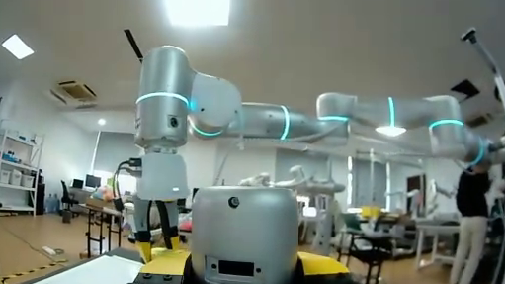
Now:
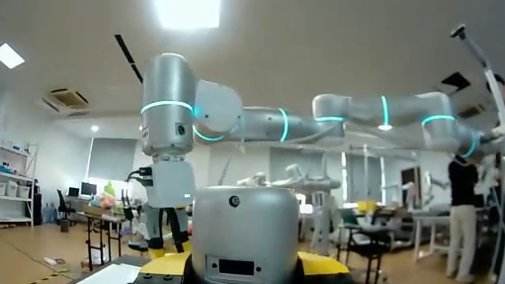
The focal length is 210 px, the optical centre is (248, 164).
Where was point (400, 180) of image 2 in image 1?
[406, 187]
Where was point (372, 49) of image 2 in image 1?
[381, 53]
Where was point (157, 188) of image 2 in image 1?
[146, 180]
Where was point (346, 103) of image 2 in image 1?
[351, 103]
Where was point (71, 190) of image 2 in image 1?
[75, 182]
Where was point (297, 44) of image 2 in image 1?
[307, 44]
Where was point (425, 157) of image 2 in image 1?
[431, 165]
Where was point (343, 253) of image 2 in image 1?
[344, 258]
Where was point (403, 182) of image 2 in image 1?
[408, 189]
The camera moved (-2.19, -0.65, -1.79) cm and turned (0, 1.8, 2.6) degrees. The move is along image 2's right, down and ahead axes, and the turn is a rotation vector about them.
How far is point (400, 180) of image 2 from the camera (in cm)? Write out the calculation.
In image 1: (406, 187)
Lens distortion: too large to triangulate
Estimated depth ≈ 431.8 cm
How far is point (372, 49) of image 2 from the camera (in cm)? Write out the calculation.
In image 1: (381, 53)
Lens distortion: too large to triangulate
Estimated depth ≈ 187.5 cm
